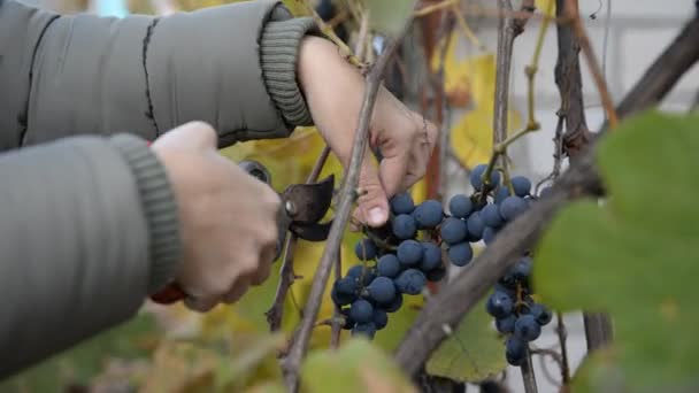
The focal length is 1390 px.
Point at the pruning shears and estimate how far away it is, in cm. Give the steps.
Pixel: (289, 217)
Endpoints: (153, 300), (332, 183)
Size in pixels = sqrt((332 - 153)^2 + (300 - 183)^2) = 214 px
Real size: about 18.8 cm
Distance from the camera = focal length * real size / size in pixels = 1390 * 18.8 / 214 = 122.1 cm
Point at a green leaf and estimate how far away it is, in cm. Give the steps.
Pixel: (470, 351)
Endpoints: (438, 376), (493, 329)
Size in pixels = sqrt((493 - 438)^2 + (376 - 329)^2) = 72 px
Real size: about 6.3 cm
Distance from the camera = focal length * real size / size in pixels = 1390 * 6.3 / 72 = 121.6 cm
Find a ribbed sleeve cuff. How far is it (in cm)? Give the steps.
Pixel: (154, 208)
Endpoints: (136, 137), (170, 278)
Size in pixels = sqrt((170 - 136)^2 + (278 - 137)^2) = 145 px
Real size: about 10.3 cm
Distance from the camera = focal length * real size / size in pixels = 1390 * 10.3 / 145 = 98.7 cm
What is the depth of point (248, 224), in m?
1.069
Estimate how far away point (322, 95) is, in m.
1.285
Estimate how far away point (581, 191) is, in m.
0.865
